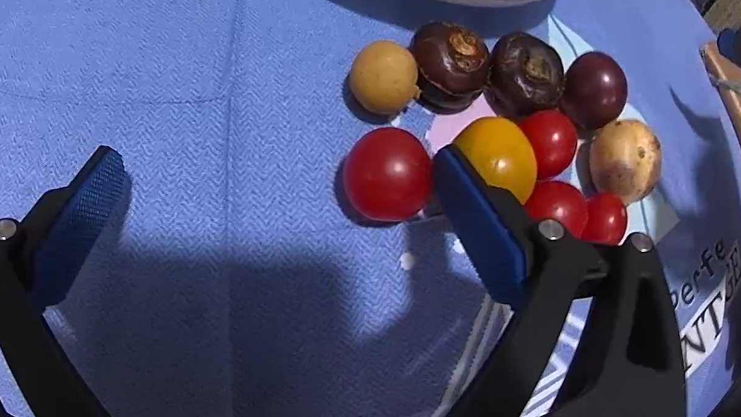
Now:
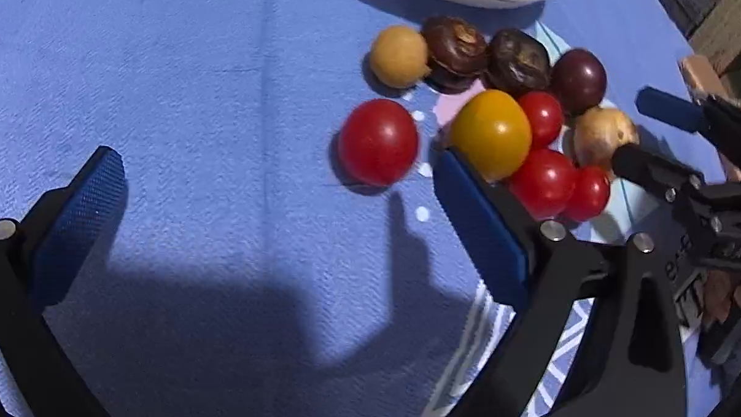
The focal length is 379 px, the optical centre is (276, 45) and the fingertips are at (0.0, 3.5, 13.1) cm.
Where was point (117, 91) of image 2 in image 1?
[76, 128]
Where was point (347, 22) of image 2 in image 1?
[328, 35]
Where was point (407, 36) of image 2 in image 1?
[391, 55]
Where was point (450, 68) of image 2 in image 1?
[445, 87]
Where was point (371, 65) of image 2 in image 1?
[352, 88]
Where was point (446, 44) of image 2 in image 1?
[439, 59]
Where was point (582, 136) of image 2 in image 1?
[598, 158]
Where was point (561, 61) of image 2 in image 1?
[575, 66]
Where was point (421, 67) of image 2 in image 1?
[409, 90]
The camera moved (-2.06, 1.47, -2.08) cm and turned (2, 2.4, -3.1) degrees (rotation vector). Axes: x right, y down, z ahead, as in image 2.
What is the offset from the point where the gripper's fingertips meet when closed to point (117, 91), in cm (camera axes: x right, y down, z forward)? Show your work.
In image 1: (76, 128)
Lens distortion: too large to triangulate
Estimated depth ≈ 15.2 cm
Right of the camera ≈ -6.8 cm
Down from the camera ≈ 2.0 cm
Offset = (right, down, depth) - fingertips = (-6.8, 2.0, 15.2) - (0.0, 3.5, 13.1) = (-6.8, -1.5, 2.1) cm
Is that point where the fingertips would close? no
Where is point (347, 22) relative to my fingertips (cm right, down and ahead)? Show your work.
In image 1: (328, 35)
Lens distortion: small
With the camera's turn undone = (328, 35) rotated by (-2, -2.4, 3.1) degrees = (312, 51)
Shift in x = 312 - 347 = -35 px
Pixels from centre = 312 - 276 = 36 px
Depth = (focal length × move right - pixels from centre × move ahead) / shift = (379 × (-2.06) - 36 × (-2.08)) / (-35) = (-780.74 - (-74.88)) / (-35) = -705.86 / (-35) = 20.2 cm
Right of the camera = (x - centre x) × depth / focal length = (347 - 276) × 20.2 / 379 = 3.8 cm
Down from the camera = (y - centre y) × depth / focal length = (22 - 45) × 20.2 / 379 = -1.2 cm
Offset = (right, down, depth) - fingertips = (3.8, -1.2, 20.2) - (0.0, 3.5, 13.1) = (3.8, -4.7, 7.1) cm
Is that point where the fingertips would close? no
